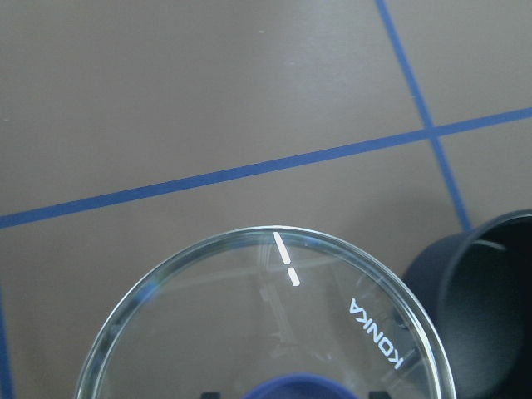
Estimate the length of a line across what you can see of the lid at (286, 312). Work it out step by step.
Physical size ≈ 16.1 cm
Edge pixels: (111, 312), (425, 312)
Apparent size = 425 - 111 = 314 px
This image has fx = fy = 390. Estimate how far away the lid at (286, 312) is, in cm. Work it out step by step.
Distance = focal length · physical size / apparent size = 390 · 16.1 / 314 = 20.0 cm
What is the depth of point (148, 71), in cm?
35.6
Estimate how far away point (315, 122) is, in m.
0.360
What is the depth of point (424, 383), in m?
0.197
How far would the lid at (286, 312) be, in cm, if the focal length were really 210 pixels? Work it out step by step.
Distance = focal length · physical size / apparent size = 210 · 16.1 / 314 = 10.8 cm
